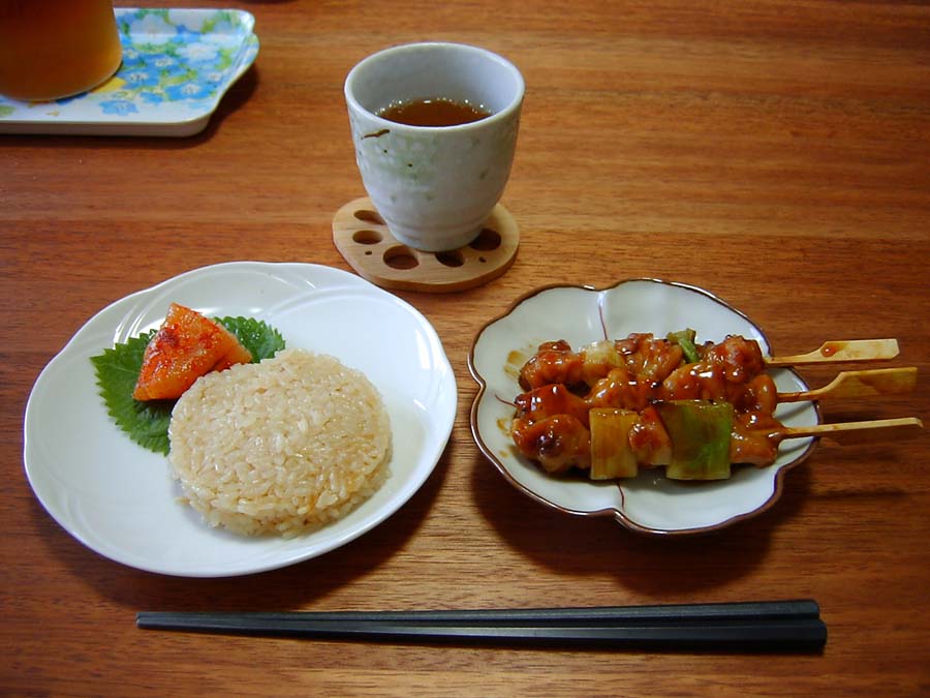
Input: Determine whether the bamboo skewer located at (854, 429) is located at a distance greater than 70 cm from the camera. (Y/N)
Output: N
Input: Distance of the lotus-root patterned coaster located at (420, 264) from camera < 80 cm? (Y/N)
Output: Y
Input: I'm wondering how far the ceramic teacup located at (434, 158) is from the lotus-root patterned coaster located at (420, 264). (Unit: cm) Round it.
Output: 6
